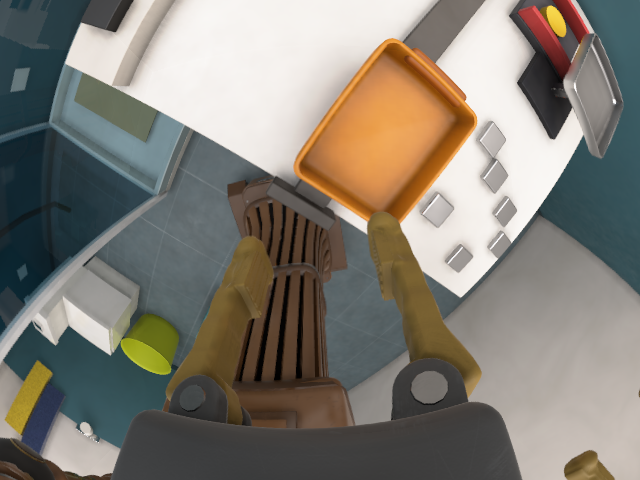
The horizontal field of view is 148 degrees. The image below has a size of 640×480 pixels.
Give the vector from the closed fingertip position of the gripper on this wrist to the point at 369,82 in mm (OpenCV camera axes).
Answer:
(42, -133, 35)

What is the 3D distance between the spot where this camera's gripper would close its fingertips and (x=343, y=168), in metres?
0.099

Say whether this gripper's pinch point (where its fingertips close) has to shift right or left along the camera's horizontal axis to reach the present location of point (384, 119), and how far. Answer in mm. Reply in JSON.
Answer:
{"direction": "right", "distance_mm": 55}

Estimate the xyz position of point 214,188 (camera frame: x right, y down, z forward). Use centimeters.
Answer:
(-51.8, -25.3, 112.7)

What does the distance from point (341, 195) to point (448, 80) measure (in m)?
0.130

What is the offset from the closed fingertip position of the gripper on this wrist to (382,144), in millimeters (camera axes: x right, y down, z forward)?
(55, -86, 61)

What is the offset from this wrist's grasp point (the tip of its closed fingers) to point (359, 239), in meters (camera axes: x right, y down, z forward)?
(0.209, -0.007, 1.159)

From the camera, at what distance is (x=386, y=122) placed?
0.616 ft

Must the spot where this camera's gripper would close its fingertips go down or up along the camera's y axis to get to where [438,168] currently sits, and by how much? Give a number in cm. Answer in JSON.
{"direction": "up", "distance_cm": 6.3}

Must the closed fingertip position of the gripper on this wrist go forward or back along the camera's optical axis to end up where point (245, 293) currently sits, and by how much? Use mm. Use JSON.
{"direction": "back", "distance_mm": 31}

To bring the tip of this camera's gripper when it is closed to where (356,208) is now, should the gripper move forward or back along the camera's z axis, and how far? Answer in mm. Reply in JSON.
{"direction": "forward", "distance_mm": 58}

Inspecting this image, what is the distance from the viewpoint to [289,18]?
181mm

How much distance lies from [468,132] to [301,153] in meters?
0.135

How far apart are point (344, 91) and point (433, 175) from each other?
0.315 feet

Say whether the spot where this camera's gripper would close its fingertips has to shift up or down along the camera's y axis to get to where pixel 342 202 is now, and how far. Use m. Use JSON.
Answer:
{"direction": "up", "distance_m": 0.034}

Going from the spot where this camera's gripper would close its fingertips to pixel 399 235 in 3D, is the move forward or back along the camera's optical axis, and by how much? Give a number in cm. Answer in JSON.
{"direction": "back", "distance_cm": 2.4}

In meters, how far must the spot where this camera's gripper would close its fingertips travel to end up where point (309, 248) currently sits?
0.636

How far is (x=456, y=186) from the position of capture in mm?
277

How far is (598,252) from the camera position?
0.721 m

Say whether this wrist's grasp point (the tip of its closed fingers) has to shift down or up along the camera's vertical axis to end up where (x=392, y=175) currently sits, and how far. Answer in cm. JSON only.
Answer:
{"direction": "up", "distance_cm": 6.3}
